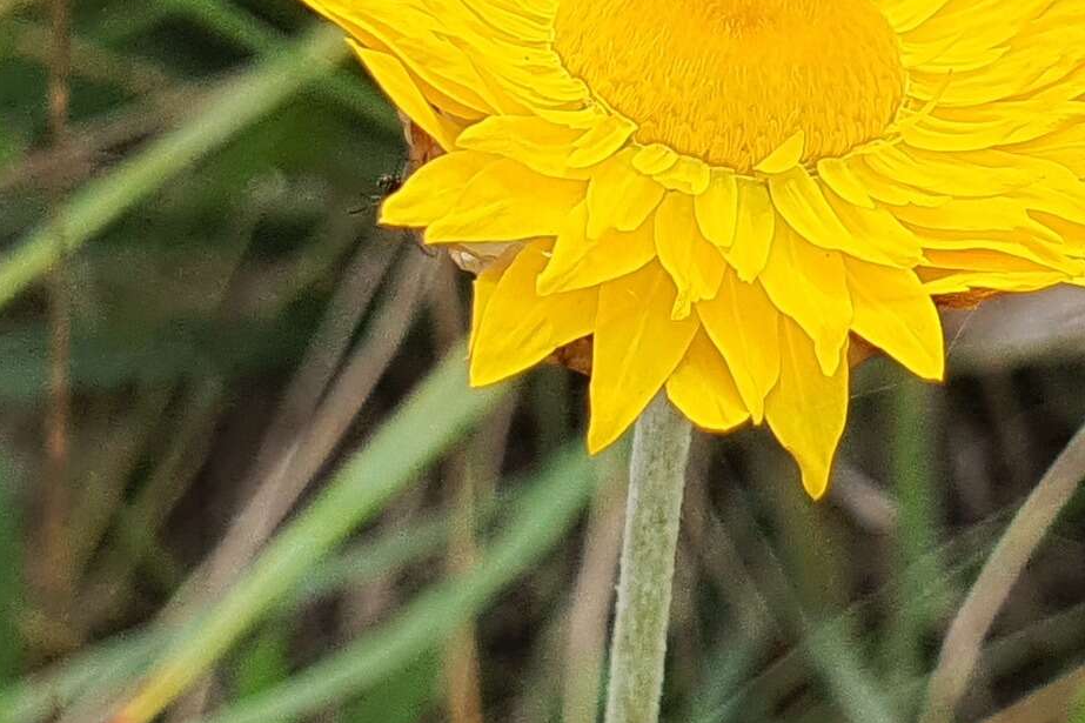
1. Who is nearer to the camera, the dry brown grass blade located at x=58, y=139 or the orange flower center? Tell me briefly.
Looks like the orange flower center.
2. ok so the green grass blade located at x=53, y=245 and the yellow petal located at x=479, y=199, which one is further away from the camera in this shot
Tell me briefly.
The green grass blade is deeper.
